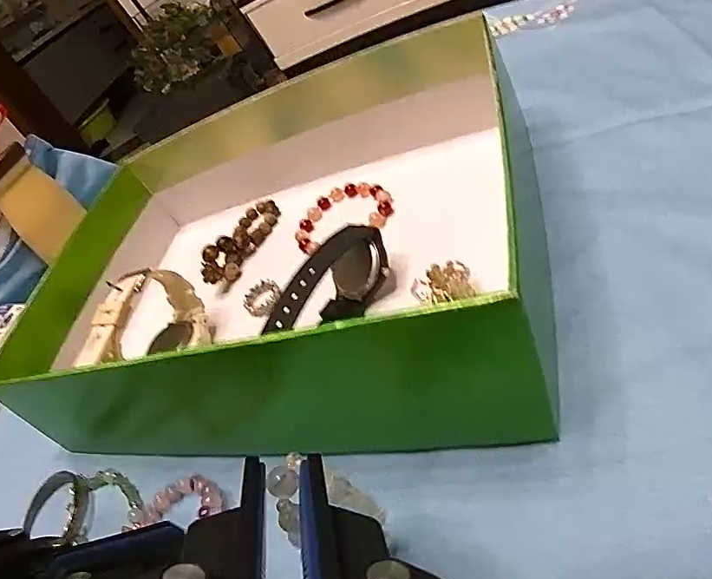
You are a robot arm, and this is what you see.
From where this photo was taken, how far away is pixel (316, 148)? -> 0.335 metres
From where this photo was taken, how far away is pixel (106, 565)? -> 0.143 metres
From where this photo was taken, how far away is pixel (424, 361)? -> 0.144 metres
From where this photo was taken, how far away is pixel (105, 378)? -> 0.186 metres
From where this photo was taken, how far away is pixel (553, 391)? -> 0.160 metres
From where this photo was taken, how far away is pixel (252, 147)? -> 0.341 metres
